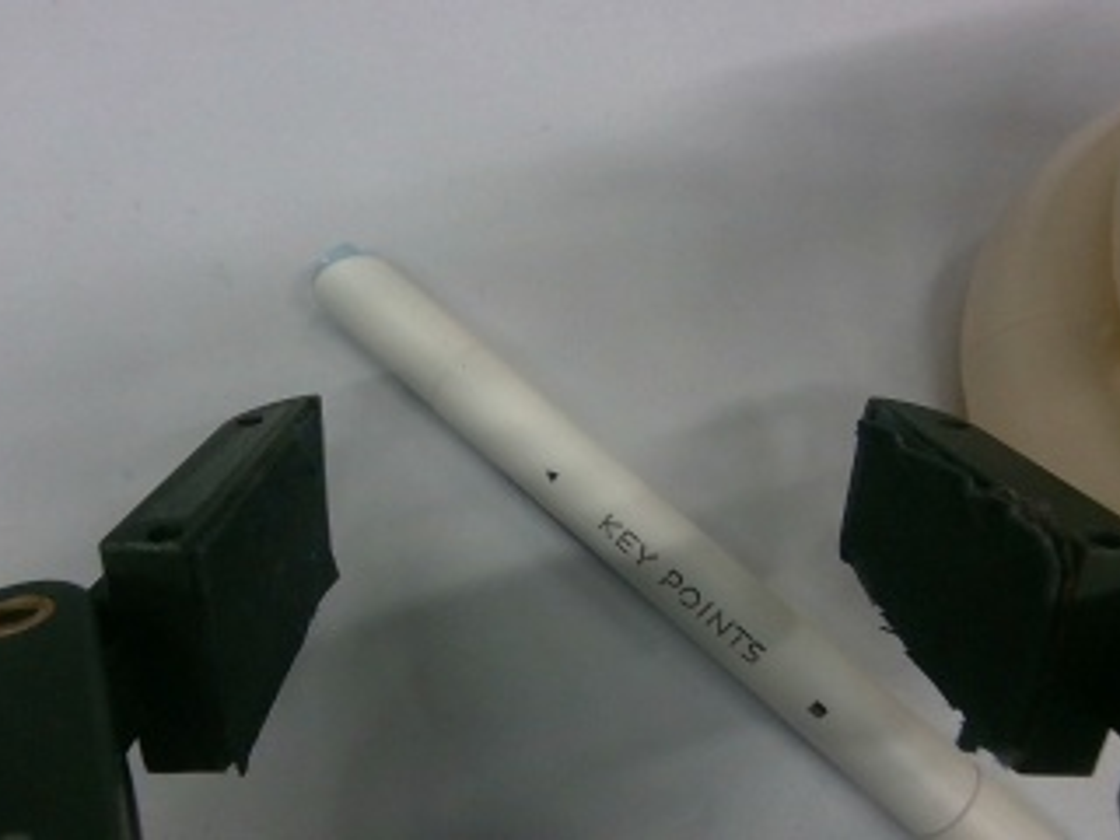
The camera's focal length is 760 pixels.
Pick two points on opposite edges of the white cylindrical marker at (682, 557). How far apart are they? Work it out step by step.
True size ~ 1.2 cm
Endpoints: (648, 597), (703, 533)
Size in the image = sqrt((703 - 648)**2 + (597 - 533)**2) = 84 px
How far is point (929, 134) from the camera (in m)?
0.140
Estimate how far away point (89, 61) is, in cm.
14.6
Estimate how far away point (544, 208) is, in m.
0.136
